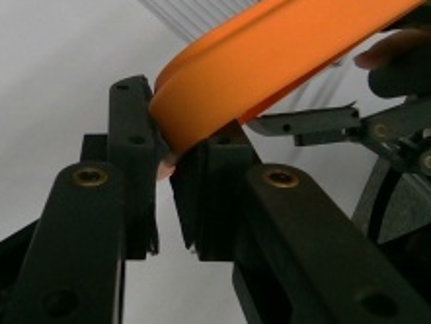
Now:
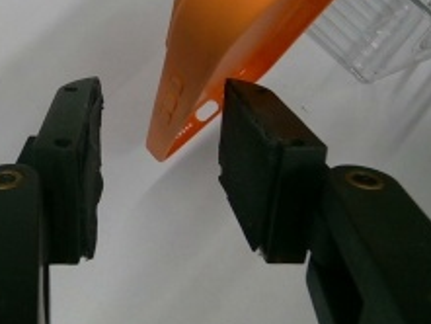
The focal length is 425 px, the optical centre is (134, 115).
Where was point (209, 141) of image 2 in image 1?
hidden
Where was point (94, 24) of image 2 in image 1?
[30, 51]
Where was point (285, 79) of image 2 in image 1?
hidden
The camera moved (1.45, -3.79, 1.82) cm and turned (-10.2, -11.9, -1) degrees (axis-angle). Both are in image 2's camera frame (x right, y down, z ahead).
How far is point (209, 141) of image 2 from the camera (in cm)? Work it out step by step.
Match in image 1: hidden, so can't triangulate
Estimated depth ≈ 25.3 cm
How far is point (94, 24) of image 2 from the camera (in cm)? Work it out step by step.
Match in image 1: (30, 51)
Lens distortion: small
With the camera's turn undone = (30, 51) rotated by (10.2, 11.9, 1) degrees = (120, -28)
Disparity in y = -28 - 24 = -52 px
Pixels from centre = -28 - 115 = -143 px
Depth = (focal length · move down - pixels from centre · move ahead) / disparity = (425 · (-3.79) - (-143) · 1.82) / (-52) = (-1610.75 - (-260.26)) / (-52) = -1350.49 / (-52) = 26.0 cm
